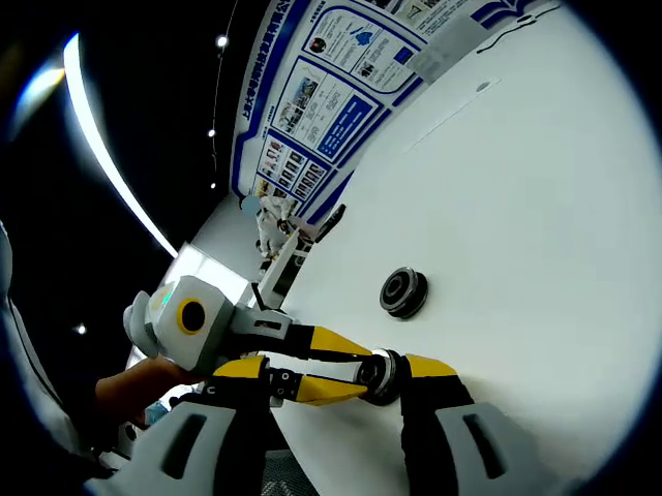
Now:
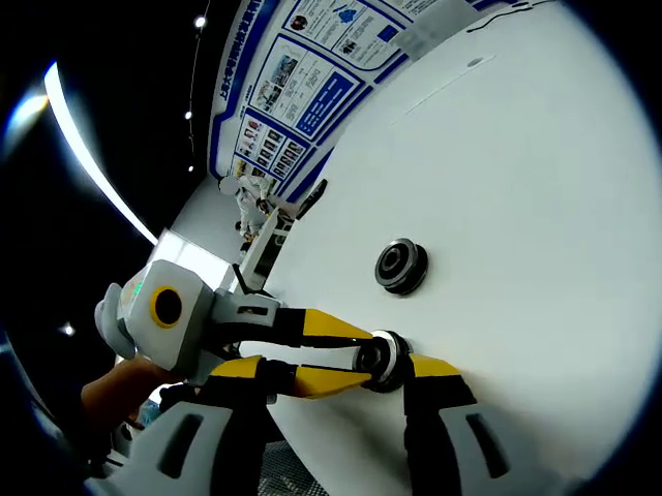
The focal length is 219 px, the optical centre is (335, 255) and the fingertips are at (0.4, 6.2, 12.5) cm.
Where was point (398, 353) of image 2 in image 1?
[393, 370]
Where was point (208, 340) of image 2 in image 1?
[226, 348]
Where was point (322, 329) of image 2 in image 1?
[327, 344]
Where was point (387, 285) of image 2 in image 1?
[389, 309]
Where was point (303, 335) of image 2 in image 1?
[310, 348]
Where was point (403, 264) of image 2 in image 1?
[404, 290]
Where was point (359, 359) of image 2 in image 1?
[359, 373]
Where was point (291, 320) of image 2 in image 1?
[300, 335]
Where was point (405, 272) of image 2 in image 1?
[406, 297]
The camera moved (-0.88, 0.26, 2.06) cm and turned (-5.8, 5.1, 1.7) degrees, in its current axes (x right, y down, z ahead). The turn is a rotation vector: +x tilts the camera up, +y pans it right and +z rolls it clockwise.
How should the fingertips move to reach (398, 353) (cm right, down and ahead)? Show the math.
In image 1: (393, 370)
Lens distortion: too large to triangulate
Estimated depth ≈ 11.8 cm
Right of the camera ≈ 3.8 cm
Down from the camera ≈ 5.9 cm
Offset = (right, down, depth) - fingertips = (3.8, 5.9, 11.8) - (0.4, 6.2, 12.5) = (3.4, -0.3, -0.7) cm
Between the fingers? maybe
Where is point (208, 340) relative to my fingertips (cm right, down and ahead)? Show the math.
In image 1: (226, 348)
Lens distortion: too large to triangulate
Estimated depth ≈ 13.3 cm
Right of the camera ≈ -9.3 cm
Down from the camera ≈ 6.3 cm
Offset = (right, down, depth) - fingertips = (-9.3, 6.3, 13.3) - (0.4, 6.2, 12.5) = (-9.7, 0.1, 0.8) cm
Between the fingers? no
